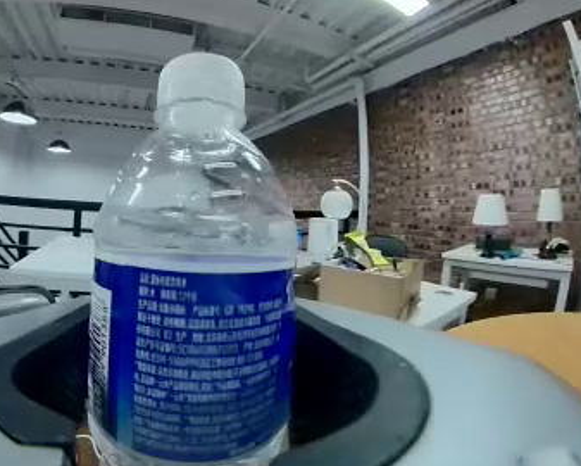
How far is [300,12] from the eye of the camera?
2.146m

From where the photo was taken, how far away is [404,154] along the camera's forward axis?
2737 mm

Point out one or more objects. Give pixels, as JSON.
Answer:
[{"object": "bottle", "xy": [190, 342]}]

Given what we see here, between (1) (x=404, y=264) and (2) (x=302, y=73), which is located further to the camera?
(2) (x=302, y=73)

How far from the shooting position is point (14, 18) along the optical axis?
3.352 feet

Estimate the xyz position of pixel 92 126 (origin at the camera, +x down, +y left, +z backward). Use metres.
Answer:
(-2.171, 4.089, -4.022)

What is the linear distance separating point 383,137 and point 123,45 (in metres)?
3.004

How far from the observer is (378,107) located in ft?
9.473

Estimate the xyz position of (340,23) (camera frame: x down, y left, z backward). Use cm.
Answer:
(-217.6, -72.3, -237.0)

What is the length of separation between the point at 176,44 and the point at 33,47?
7.057 feet

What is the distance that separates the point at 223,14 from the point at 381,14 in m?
1.684

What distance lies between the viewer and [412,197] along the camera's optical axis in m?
2.719

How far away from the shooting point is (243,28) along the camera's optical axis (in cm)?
192.9

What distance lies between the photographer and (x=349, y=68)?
2.701 m

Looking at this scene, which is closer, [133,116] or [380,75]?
[380,75]

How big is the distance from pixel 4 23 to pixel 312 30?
3.588 meters

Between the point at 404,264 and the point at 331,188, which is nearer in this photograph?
the point at 404,264

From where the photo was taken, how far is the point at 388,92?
274.8 centimetres
